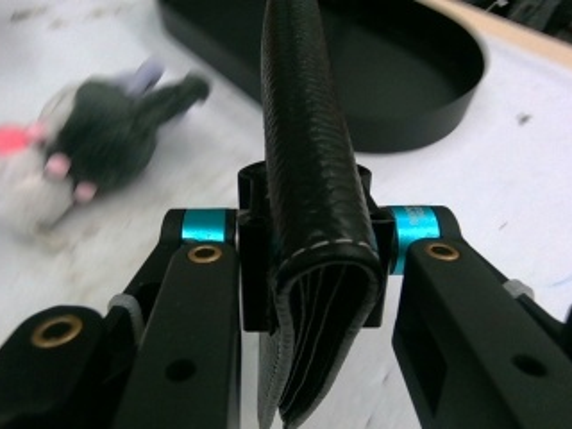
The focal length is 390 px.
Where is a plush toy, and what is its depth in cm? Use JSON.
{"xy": [36, 167], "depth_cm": 18.6}
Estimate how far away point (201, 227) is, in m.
0.093
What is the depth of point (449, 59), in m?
0.285
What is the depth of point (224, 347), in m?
0.055
